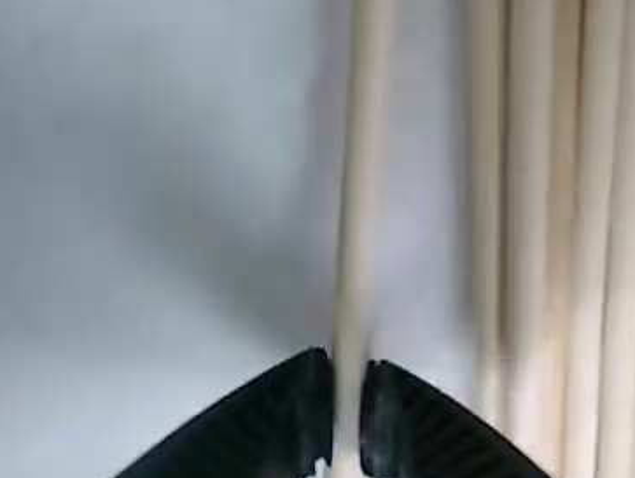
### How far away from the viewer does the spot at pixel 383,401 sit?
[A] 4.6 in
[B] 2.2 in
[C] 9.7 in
[A] 4.6 in

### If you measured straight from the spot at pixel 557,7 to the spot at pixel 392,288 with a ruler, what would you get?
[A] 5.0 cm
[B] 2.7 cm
[A] 5.0 cm

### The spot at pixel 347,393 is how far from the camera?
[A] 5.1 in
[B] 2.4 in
[A] 5.1 in

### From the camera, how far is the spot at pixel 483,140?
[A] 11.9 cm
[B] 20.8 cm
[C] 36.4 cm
[A] 11.9 cm

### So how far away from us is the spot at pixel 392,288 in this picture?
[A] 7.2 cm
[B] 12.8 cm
[B] 12.8 cm

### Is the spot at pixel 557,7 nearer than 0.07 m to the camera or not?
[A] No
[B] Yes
[A] No

